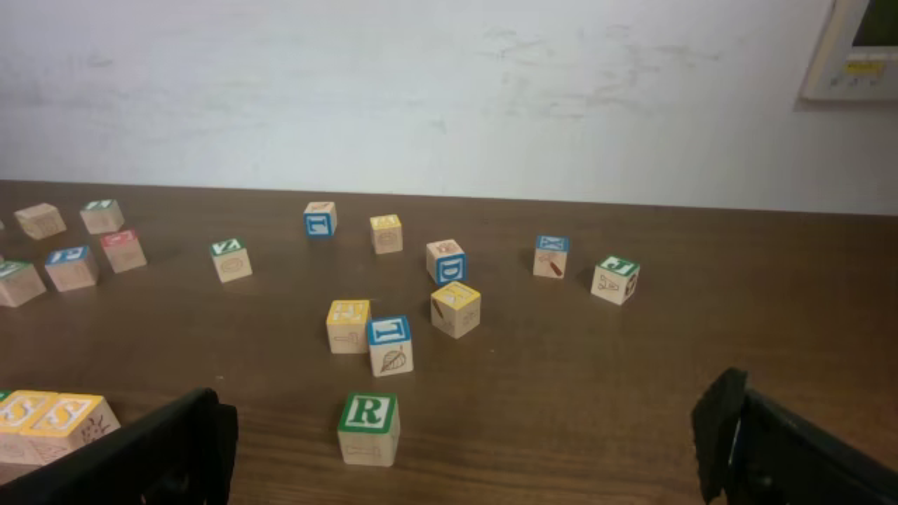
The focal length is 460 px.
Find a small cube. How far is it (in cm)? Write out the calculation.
Pixel: (615, 275)
Edges: (608, 299), (622, 258)
Size in the image = sqrt((622 - 608)**2 + (299 - 258)**2) = 43 px
Actual size ~ 4.0 cm
Depth = focal length * actual size / size in the image = 460 * 4.0 / 43 = 42.8 cm
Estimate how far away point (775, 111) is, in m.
0.528
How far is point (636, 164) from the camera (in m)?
0.579
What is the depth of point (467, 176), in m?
0.614
